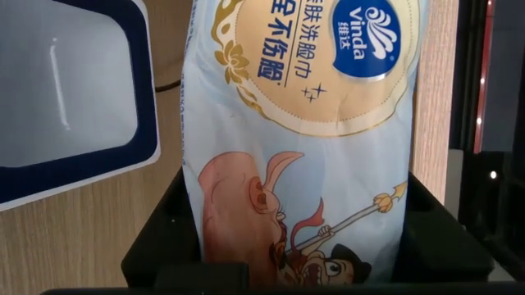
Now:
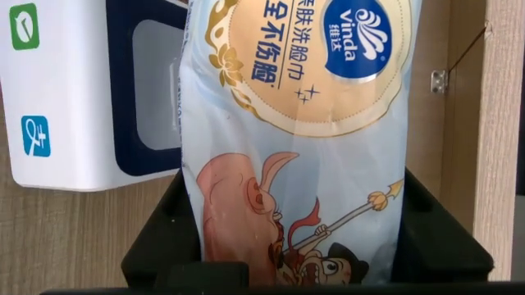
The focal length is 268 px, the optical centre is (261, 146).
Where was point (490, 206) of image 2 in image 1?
[425, 172]
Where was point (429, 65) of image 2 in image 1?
hidden
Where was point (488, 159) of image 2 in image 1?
[425, 126]
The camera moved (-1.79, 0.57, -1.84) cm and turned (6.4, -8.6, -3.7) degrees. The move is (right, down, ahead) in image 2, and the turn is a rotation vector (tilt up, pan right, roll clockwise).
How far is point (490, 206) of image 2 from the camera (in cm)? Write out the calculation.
Match in image 1: (425, 172)
Lens distortion: small
With the camera's turn undone = (425, 172) rotated by (-6.4, 8.6, 3.7) degrees = (487, 221)
Parallax in y = 221 - 206 = 15 px
Pixels from centre = 221 - 146 = 75 px
Depth = (focal length * move down - pixels from centre * move ahead) / parallax = (268 * 0.57 - 75 * (-1.84)) / 15 = (152.76 - (-138)) / 15 = 290.76 / 15 = 19.4 cm
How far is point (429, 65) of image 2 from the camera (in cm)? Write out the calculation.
Match in image 1: hidden, so can't triangulate
Depth by eye: about 29.2 cm
